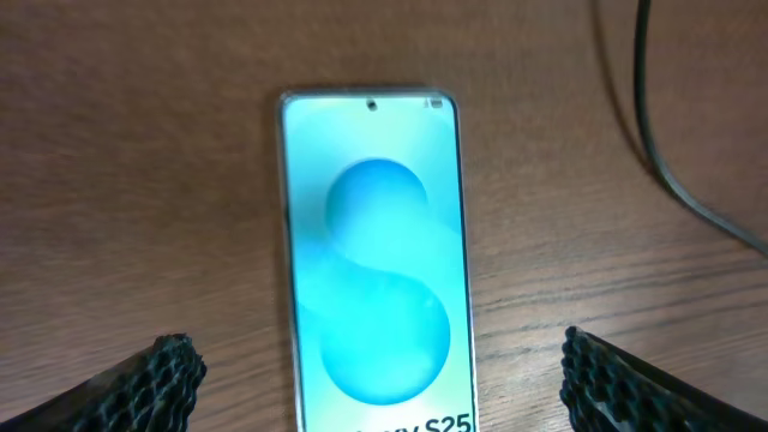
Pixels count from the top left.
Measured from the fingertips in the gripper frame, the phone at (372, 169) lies 4 millimetres left, 22 millimetres up and 72 millimetres forward.
